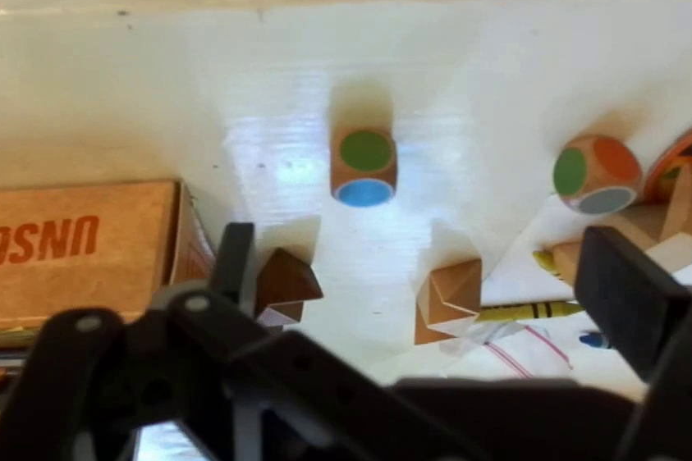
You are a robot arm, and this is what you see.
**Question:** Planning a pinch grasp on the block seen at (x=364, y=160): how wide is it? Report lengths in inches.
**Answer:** Maybe 0.8 inches.

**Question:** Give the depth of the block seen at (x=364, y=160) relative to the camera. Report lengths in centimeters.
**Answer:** Maybe 18.2 centimeters.

